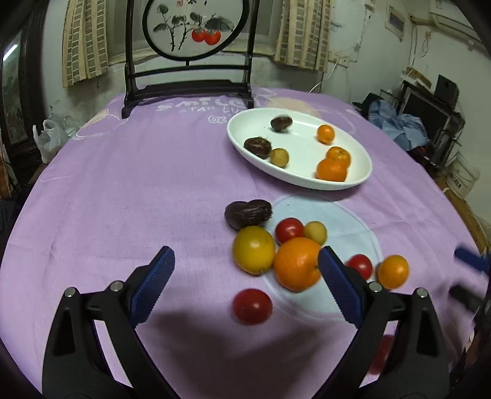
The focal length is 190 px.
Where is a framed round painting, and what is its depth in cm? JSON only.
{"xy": [188, 39], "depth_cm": 35.4}
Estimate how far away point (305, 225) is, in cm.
18.7
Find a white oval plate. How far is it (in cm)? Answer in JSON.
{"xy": [306, 151], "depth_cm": 31.6}
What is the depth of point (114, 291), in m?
0.06
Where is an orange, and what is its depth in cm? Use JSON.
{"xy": [295, 269], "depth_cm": 13.1}
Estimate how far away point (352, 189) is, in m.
0.26
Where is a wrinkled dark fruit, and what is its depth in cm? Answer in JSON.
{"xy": [241, 214], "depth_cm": 17.0}
